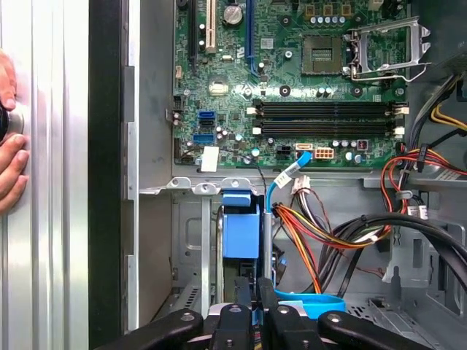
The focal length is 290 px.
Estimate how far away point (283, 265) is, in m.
0.304
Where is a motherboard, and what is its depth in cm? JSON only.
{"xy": [279, 79], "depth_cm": 30.5}
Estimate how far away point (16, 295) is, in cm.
34.8
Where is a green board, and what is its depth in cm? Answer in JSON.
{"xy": [276, 36], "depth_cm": 30.4}
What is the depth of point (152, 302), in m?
0.250
